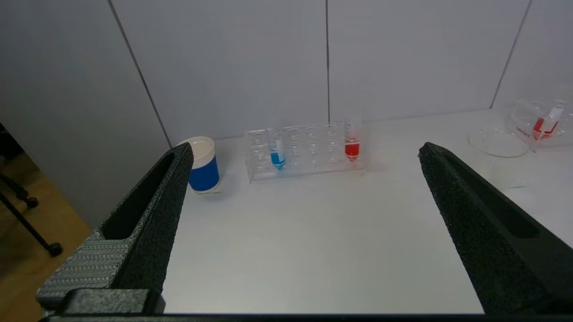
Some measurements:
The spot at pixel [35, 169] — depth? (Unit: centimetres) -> Close to 223.7 centimeters.
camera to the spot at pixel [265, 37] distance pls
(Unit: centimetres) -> 58.6 centimeters or so.
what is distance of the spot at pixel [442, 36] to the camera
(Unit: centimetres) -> About 59.4 centimeters.
